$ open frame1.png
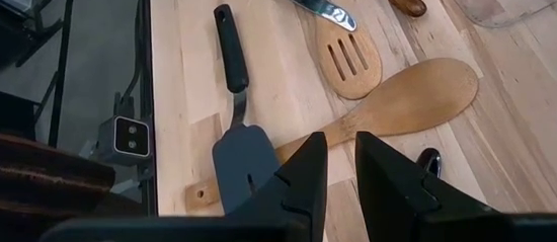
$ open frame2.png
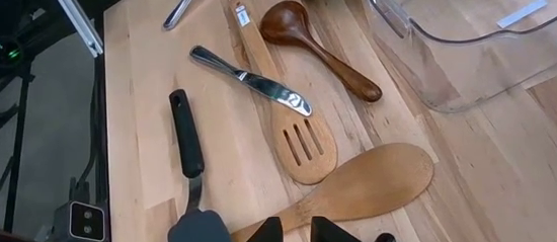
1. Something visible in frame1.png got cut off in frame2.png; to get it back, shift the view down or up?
down
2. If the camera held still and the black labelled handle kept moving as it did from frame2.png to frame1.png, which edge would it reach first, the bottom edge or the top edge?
the top edge
